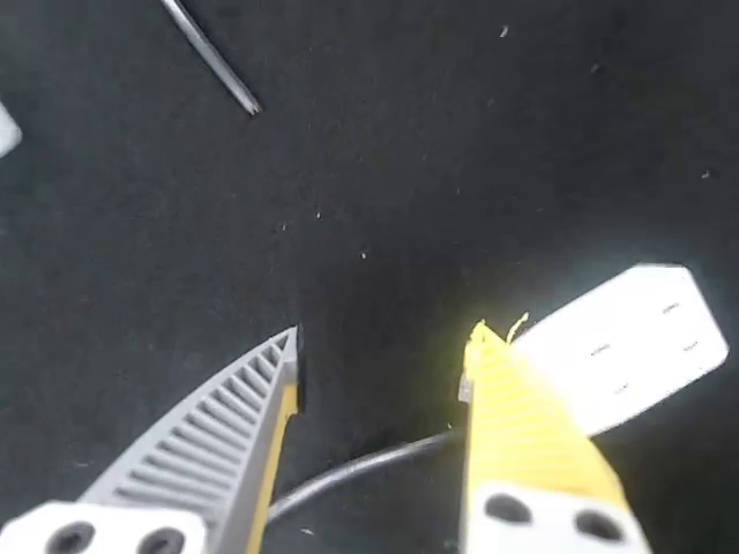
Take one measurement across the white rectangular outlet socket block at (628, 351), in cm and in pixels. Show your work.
True span ~ 3.2 cm
Endpoints: (591, 289), (659, 402)
Apparent span = sqrt((659 - 591)**2 + (402 - 289)**2) = 132 px
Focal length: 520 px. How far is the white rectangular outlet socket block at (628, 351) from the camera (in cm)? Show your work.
Depth = focal length * true span / apparent span = 520 * 3.2 / 132 = 12.6 cm
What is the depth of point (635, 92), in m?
0.161
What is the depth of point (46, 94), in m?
0.154
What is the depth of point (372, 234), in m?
0.155
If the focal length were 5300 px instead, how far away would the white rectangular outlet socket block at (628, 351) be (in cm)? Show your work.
Depth = focal length * true span / apparent span = 5300 * 3.2 / 132 = 128.5 cm
